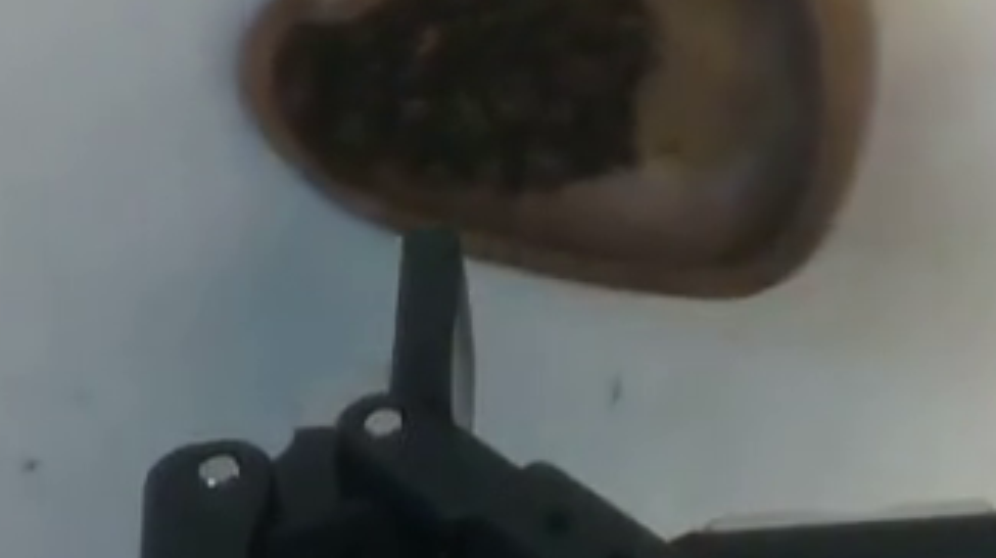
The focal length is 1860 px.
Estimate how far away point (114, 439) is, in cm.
35.7
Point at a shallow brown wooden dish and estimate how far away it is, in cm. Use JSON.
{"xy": [761, 87], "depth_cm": 29.4}
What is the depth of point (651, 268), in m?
0.316
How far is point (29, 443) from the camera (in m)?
0.360
